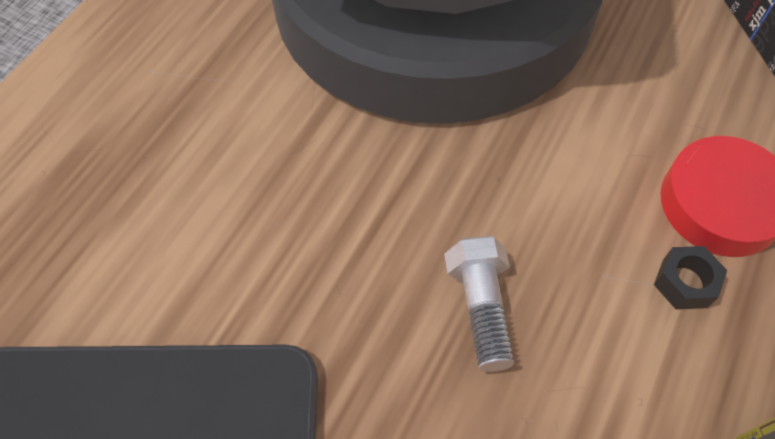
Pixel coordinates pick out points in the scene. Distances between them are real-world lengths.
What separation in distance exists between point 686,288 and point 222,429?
0.520 ft

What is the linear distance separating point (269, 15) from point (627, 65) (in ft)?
0.512

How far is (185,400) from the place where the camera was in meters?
0.225

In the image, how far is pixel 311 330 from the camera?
24.5 cm

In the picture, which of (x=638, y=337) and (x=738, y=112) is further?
(x=738, y=112)

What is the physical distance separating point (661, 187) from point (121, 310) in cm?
20.3

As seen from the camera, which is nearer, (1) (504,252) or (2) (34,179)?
(1) (504,252)

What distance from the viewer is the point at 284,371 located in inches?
9.04

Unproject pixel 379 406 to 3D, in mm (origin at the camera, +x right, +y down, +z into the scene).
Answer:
(-3, 61, 232)

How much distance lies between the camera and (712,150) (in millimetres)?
265

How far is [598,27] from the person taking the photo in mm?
311

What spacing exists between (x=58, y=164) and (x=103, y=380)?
0.096m

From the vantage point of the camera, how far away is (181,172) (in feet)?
0.906

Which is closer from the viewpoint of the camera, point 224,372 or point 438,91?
point 224,372

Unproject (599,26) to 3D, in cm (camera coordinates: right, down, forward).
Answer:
(9.3, -8.4, 31.1)

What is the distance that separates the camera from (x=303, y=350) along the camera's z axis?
0.234m

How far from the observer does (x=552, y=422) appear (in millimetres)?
230

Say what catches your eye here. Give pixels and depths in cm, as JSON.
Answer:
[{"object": "cap", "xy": [722, 196], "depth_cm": 25.5}, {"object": "nut", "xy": [698, 265], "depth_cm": 25.0}]
